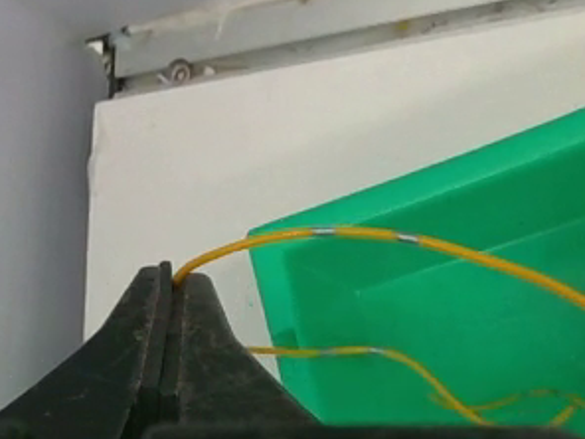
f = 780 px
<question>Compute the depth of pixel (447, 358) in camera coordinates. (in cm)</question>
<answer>around 26.9 centimetres</answer>
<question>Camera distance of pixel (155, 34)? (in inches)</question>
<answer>around 14.4 inches</answer>
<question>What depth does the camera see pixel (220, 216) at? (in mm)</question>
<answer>around 317 millimetres</answer>
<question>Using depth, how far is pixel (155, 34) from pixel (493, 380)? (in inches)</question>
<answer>around 8.6 inches</answer>
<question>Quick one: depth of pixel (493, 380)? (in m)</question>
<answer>around 0.263 metres</answer>
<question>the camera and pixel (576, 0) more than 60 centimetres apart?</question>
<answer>no</answer>
